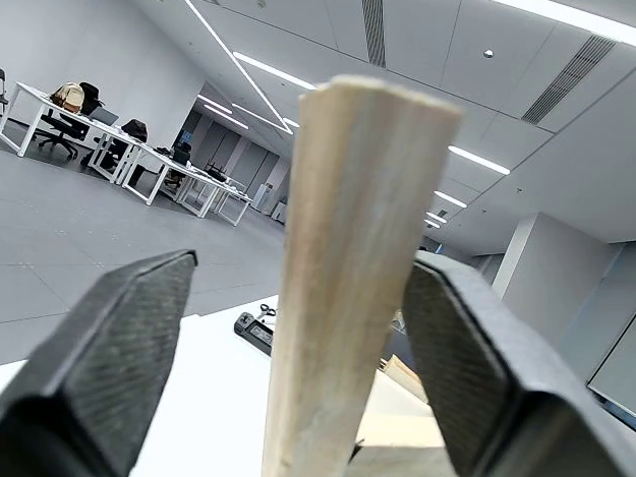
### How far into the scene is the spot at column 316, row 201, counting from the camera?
I'd estimate 2.7 inches.

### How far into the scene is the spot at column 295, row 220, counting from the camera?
I'd estimate 3.2 inches.

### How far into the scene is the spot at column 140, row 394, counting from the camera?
I'd estimate 2.6 inches.

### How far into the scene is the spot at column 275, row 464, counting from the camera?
I'd estimate 3.6 inches.

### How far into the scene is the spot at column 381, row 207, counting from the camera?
I'd estimate 2.7 inches.

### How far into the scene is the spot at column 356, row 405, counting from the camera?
I'd estimate 3.4 inches.

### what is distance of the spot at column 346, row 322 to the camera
The depth is 3.0 inches.

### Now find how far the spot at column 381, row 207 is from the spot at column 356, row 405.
My estimate is 2.2 inches.

